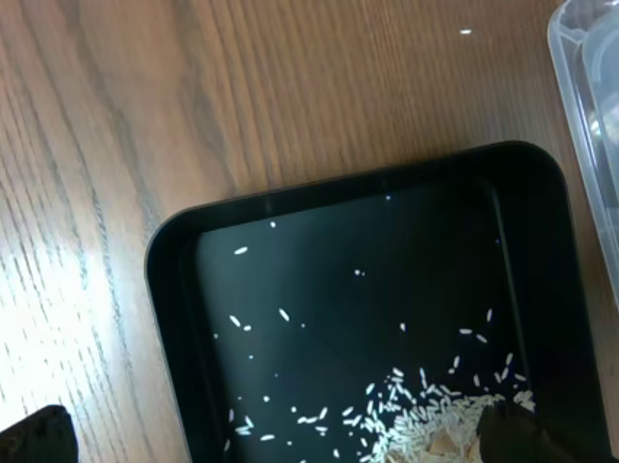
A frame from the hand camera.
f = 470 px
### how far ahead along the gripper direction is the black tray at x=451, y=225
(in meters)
0.158 meters

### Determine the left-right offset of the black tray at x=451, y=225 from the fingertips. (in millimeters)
right 92 millimeters

